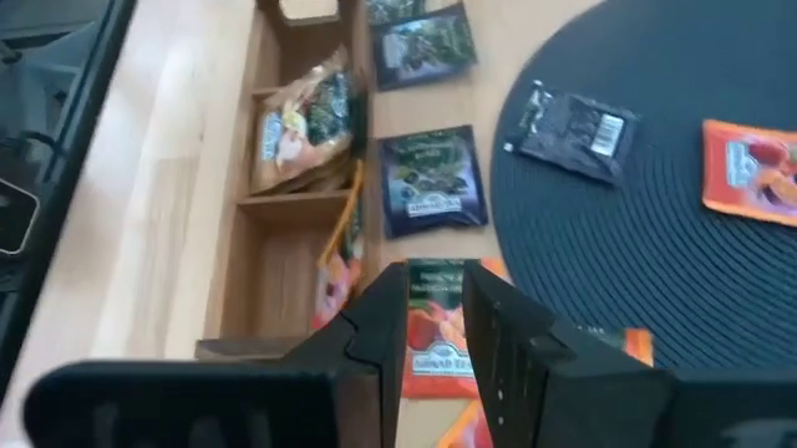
- planar end effector move to the beige sachet at (303,118): 0.062 m to the left, then 0.031 m up
- the narrow wooden tray at (280,237) side relative to gripper (left/right): left
- fingertips to the orange-red sachet at (435,342) along approach axis: 0.085 m
